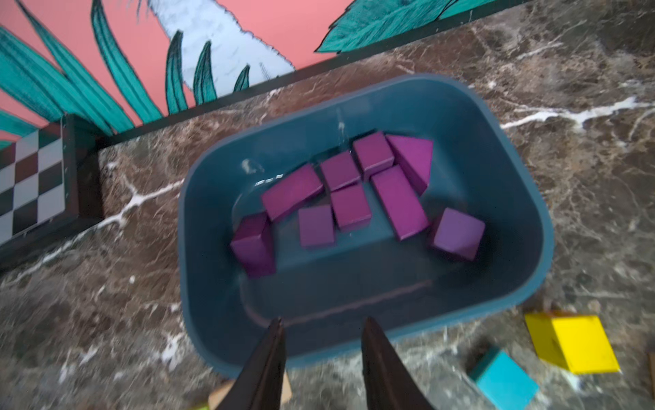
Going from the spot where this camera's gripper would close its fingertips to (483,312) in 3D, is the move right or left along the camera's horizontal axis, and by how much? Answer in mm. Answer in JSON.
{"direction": "right", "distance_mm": 91}

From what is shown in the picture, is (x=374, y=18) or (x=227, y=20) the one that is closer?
(x=227, y=20)

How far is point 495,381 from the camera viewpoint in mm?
160

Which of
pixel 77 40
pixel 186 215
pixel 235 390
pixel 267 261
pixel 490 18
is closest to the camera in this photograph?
pixel 235 390

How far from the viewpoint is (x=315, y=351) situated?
0.452 feet

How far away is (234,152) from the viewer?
0.20 meters

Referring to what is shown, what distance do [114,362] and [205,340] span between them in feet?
0.50

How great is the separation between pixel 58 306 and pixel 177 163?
0.618ft

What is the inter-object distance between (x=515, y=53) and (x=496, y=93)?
5.3 centimetres

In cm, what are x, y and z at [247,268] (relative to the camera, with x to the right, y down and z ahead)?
(-6.8, 6.0, 21.0)

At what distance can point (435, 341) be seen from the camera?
0.603 feet

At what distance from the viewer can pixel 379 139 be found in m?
0.21

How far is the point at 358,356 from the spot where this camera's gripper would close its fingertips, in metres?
0.12

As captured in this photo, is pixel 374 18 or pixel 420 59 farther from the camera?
pixel 374 18

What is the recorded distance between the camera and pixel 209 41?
0.26 m

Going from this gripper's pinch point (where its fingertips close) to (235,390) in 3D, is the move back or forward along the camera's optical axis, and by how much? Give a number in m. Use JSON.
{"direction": "back", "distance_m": 0.035}

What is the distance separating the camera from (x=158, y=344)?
0.22m

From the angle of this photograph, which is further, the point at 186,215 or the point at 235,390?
the point at 186,215

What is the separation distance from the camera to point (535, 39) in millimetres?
249

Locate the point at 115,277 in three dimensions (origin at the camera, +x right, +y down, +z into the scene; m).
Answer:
(-0.222, 0.080, 0.247)

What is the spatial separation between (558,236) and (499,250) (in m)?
0.07

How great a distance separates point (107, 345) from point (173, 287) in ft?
0.26

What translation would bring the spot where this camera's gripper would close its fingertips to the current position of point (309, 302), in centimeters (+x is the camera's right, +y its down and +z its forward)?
(-1.1, 3.5, 10.7)

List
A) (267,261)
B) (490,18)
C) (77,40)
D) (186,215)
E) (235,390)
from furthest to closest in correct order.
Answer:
(490,18), (77,40), (267,261), (186,215), (235,390)

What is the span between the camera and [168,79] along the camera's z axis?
289 millimetres

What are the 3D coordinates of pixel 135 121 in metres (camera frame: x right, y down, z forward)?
(-0.266, -0.103, 0.327)

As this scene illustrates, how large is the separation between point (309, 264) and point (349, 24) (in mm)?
273
